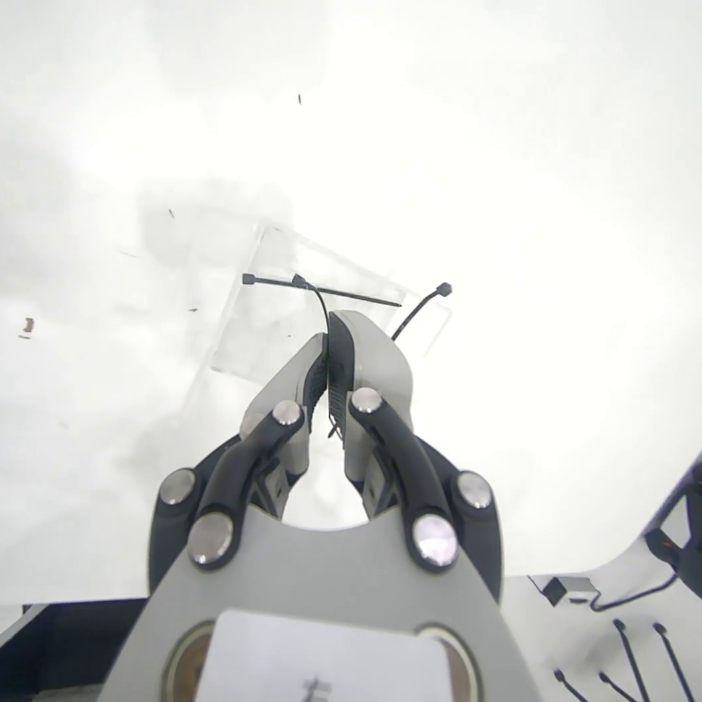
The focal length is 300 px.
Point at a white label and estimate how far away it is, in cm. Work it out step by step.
Position in the image: (259, 657)
Edges: (207, 655), (446, 655)
Size in the image = 446 − 207 = 239 px
Actual size ≈ 3.7 cm
Distance = focal length × actual size / size in the image = 300 × 3.7 / 239 = 4.6 cm
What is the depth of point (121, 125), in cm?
12.5
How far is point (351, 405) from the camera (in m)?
0.08
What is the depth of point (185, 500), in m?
0.07
